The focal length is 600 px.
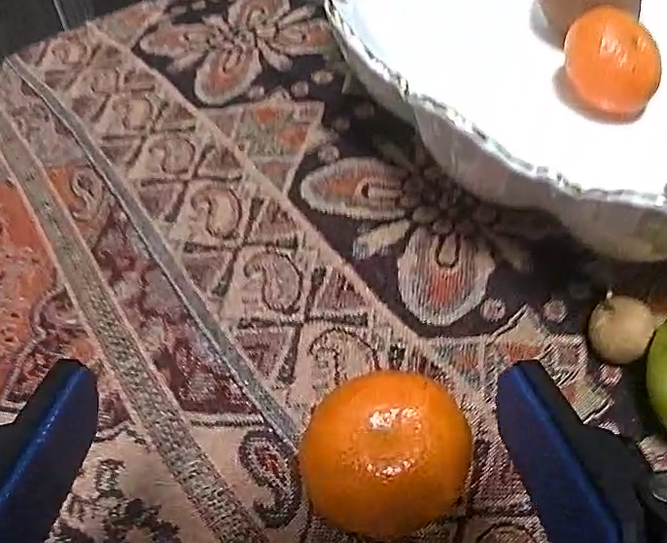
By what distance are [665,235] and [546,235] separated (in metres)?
0.071

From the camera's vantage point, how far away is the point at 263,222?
0.228m

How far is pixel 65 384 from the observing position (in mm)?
99

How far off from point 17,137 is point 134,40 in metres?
0.090

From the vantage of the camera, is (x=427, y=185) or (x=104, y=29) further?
(x=104, y=29)

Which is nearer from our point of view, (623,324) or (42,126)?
(623,324)

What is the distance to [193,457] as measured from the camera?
0.175 m

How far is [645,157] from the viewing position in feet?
0.754

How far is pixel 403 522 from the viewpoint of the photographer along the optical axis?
0.142 meters

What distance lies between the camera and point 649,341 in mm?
172

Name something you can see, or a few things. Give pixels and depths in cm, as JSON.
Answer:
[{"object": "small pale fruit", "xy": [621, 325], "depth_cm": 17.5}, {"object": "loose orange", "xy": [385, 454], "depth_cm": 14.2}]

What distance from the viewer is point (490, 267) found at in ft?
0.698

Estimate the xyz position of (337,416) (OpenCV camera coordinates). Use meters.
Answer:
(0.001, 0.037, 0.150)

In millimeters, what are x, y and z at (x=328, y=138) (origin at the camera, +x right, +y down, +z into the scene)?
(-2, -56, 251)

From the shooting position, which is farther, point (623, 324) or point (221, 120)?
point (221, 120)

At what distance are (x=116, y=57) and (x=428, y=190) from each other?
190 mm

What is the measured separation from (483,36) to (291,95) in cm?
10.1

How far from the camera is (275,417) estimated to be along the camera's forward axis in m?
0.183
